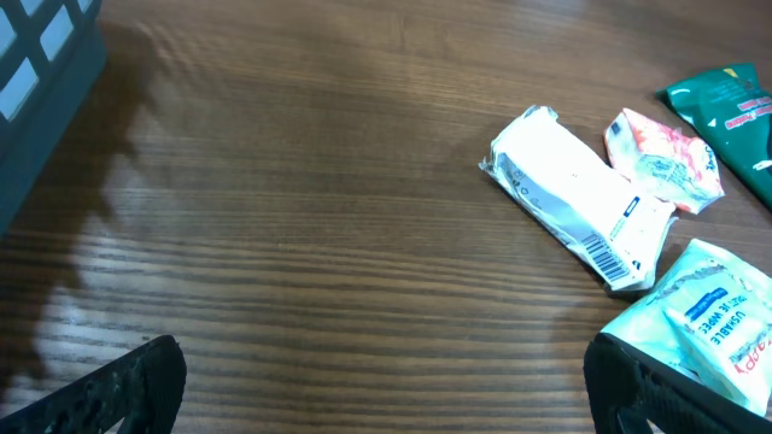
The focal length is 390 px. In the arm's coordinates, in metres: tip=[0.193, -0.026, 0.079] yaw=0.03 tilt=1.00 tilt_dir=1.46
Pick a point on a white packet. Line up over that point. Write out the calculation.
White packet: at (604, 217)
Spot straight below the gripper: (337, 396)
Error right in the image ≈ 0.152 m
Error up in the image ≈ 0.101 m
Image right, in the arm's axes = (cos(yaw), sin(yaw)) = (cos(0.03), sin(0.03)) = (1.000, 0.030)
Image up, in the arm's axes = (-sin(yaw), cos(yaw)) = (-0.030, 1.000)
Move = error right × image right + error up × image up = 0.152 × (1.000, 0.030) + 0.101 × (-0.030, 1.000) = (0.149, 0.106) m
Goal = tip + move = (0.193, -0.026) + (0.149, 0.106) = (0.342, 0.080) m
Length of the move = √(0.149² + 0.106²) = 0.183 m
Lined up before moving (within 0.02 m)? 0.183 ≥ 0.02, so no
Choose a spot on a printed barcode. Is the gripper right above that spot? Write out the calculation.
Printed barcode: at (609, 264)
Spot straight below the gripper: (337, 396)
Error right in the image ≈ 0.154 m
Error up in the image ≈ 0.074 m
Image right, in the arm's axes = (cos(yaw), sin(yaw)) = (cos(0.03), sin(0.03)) = (1.000, 0.030)
Image up, in the arm's axes = (-sin(yaw), cos(yaw)) = (-0.030, 1.000)
Move = error right × image right + error up × image up = 0.154 × (1.000, 0.030) + 0.074 × (-0.030, 1.000) = (0.152, 0.079) m
Goal = tip + move = (0.193, -0.026) + (0.152, 0.079) = (0.345, 0.053) m
Length of the move = √(0.152² + 0.079²) = 0.171 m
Lined up (within 0.02 m)? 0.171 ≥ 0.02, so no
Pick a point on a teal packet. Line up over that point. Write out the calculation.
Teal packet: at (719, 100)
Spot straight below the gripper: (337, 396)
Error right in the image ≈ 0.312 m
Error up in the image ≈ 0.242 m
Image right, in the arm's axes = (cos(yaw), sin(yaw)) = (cos(0.03), sin(0.03)) = (1.000, 0.030)
Image up, in the arm's axes = (-sin(yaw), cos(yaw)) = (-0.030, 1.000)
Move = error right × image right + error up × image up = 0.312 × (1.000, 0.030) + 0.242 × (-0.030, 1.000) = (0.305, 0.251) m
Goal = tip + move = (0.193, -0.026) + (0.305, 0.251) = (0.498, 0.225) m
Length of the move = √(0.305² + 0.251²) = 0.395 m
Lined up before moving (within 0.02 m)? 0.395 ≥ 0.02, so no
